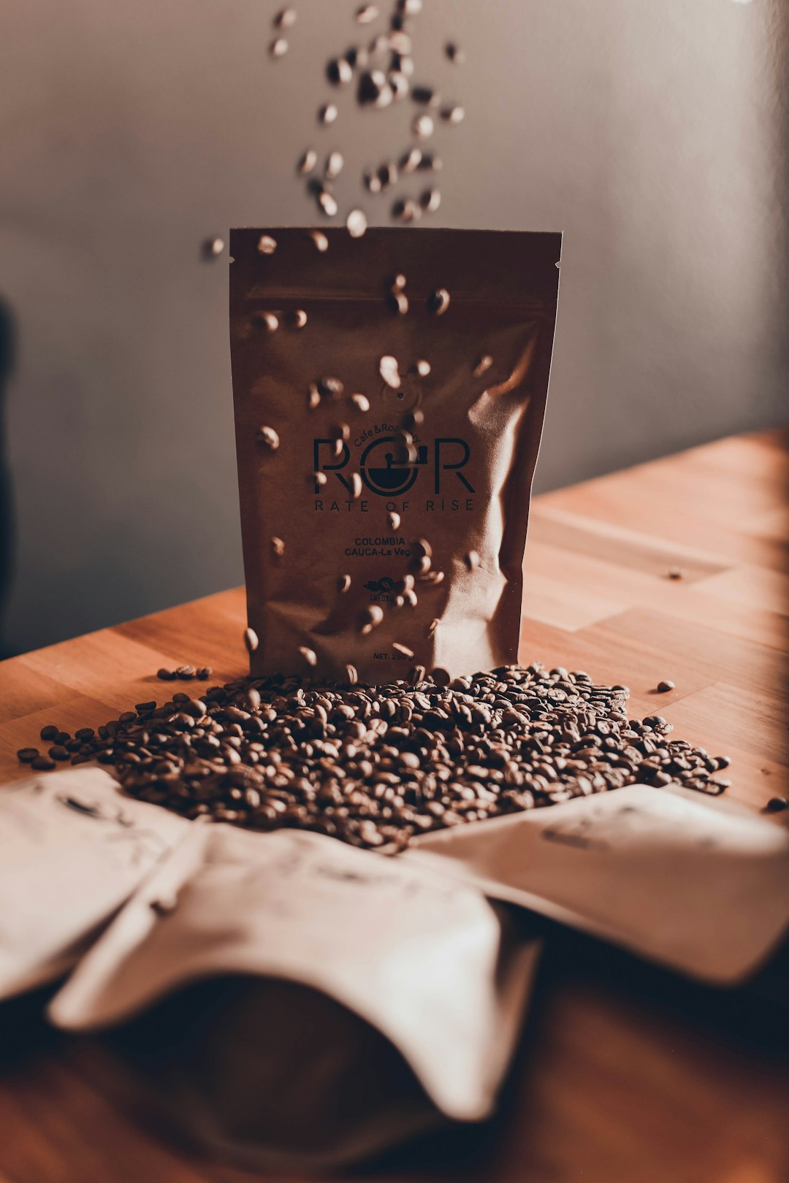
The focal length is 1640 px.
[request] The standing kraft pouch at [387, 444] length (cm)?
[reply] Approximately 21.2 cm.
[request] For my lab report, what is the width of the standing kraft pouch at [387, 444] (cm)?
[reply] I'd put it at 14.0 cm.
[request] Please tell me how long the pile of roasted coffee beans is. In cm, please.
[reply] It measures roughly 30.5 cm.
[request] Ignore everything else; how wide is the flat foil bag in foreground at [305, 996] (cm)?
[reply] Close to 15.1 cm.
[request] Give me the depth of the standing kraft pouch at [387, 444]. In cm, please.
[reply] Roughly 76.6 cm from the viewpoint.
